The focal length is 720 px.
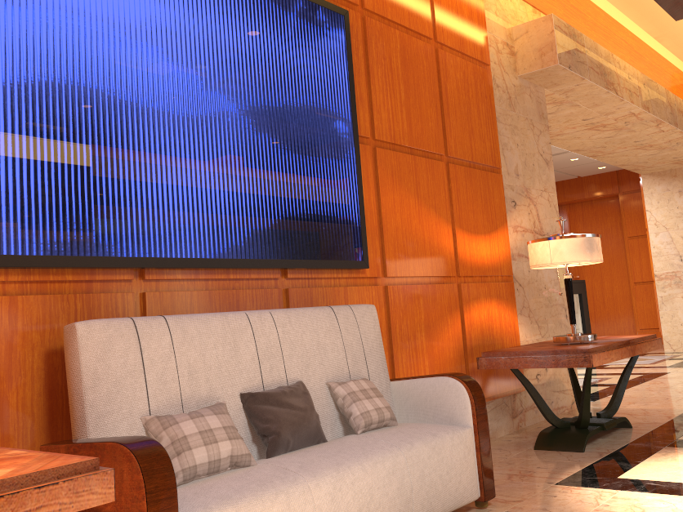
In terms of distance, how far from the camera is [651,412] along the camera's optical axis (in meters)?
5.42

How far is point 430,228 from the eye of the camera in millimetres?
4497

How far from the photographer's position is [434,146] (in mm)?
4642

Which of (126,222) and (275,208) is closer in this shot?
(126,222)

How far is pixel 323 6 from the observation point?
151 inches

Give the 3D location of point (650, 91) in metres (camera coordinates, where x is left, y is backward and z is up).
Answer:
(-3.28, -7.55, 1.74)

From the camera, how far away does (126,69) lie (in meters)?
2.83

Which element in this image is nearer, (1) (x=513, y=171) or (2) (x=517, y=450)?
(2) (x=517, y=450)

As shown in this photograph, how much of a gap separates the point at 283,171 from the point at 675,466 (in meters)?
2.48

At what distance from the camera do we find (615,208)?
1309 centimetres

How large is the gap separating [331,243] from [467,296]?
143 centimetres

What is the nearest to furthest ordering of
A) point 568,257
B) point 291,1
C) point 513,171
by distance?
point 291,1, point 568,257, point 513,171

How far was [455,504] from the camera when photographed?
3020 millimetres

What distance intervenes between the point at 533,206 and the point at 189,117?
11.5 ft

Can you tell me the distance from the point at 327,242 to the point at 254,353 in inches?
37.0

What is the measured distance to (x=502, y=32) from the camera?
5.75 meters

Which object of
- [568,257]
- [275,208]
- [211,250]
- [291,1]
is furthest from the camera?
[568,257]

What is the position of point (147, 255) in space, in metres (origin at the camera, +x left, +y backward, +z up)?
(0.75, -2.82, 0.00)

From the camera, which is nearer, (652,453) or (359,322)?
(359,322)

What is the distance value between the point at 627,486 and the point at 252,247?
206 centimetres

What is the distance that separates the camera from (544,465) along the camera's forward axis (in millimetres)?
3992

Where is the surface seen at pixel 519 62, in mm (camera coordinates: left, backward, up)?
(-1463, -5860, 1593)

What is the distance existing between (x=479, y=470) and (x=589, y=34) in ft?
18.3
